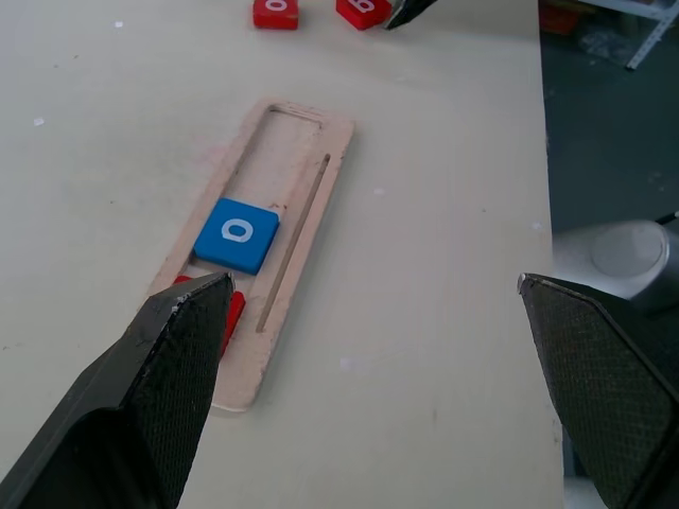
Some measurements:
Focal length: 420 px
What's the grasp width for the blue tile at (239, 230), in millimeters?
31 millimeters.

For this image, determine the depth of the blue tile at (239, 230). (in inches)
8 inches.

